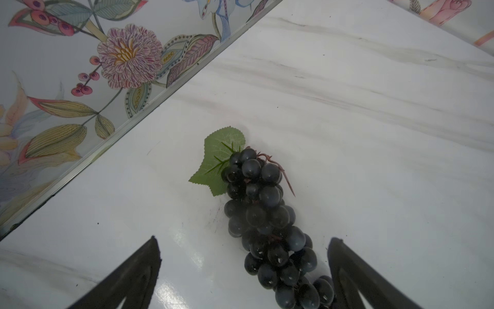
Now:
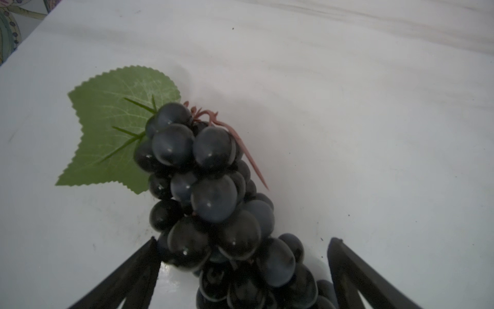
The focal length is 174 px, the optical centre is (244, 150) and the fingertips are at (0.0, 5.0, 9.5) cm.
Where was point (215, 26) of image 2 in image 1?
[267, 105]
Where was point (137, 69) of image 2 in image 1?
[229, 128]
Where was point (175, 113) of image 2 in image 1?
[250, 153]
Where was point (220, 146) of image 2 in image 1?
[275, 172]
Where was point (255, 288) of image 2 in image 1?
[283, 250]
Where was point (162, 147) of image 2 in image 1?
[247, 169]
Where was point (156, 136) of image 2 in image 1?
[245, 163]
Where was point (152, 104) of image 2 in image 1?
[231, 146]
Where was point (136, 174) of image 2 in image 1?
[216, 183]
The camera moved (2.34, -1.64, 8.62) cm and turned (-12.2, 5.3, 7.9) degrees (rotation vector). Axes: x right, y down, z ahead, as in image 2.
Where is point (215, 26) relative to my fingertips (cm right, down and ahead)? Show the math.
Same point in image 1: (267, 105)
Lens distortion: small
With the camera's turn undone = (267, 105) rotated by (12.2, -5.3, -7.9) degrees = (242, 61)
Parallax in y = 61 − 26 = 35 px
Pixels from centre = 61 − 150 = -89 px
Depth = (focal length × move down − pixels from centre × move ahead) ÷ parallax = (174 × (-1.64) − (-89) × 8.62) ÷ 35 = (-285.36 − (-767.18)) ÷ 35 = 481.82 ÷ 35 = 13.8 cm
Right of the camera ≈ -2.3 cm
Down from the camera ≈ -9.2 cm
From the fingertips = (right, down, depth) − fingertips = (-2.3, -9.2, 13.8) − (0.0, 5.0, 9.5) = (-2.3, -14.2, 4.3) cm
Would closing now pinch that exact spot? no
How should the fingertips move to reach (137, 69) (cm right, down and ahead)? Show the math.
Same point in image 1: (229, 128)
Lens distortion: small
With the camera's turn undone = (229, 128) rotated by (12.2, -5.3, -7.9) degrees = (206, 92)
Parallax in x = 206 − 137 = 69 px
Pixels from centre = 206 − 244 = -38 px
Depth = (focal length × move right − pixels from centre × move ahead) ÷ parallax = (174 × 2.34 − (-38) × 8.62) ÷ 69 = (407.16 − (-327.56)) ÷ 69 = 734.72 ÷ 69 = 10.6 cm
Right of the camera ≈ -6.5 cm
Down from the camera ≈ -4.7 cm
From the fingertips = (right, down, depth) − fingertips = (-6.5, -4.7, 10.6) − (0.0, 5.0, 9.5) = (-6.5, -9.7, 1.1) cm
Would closing now pinch that exact spot? no
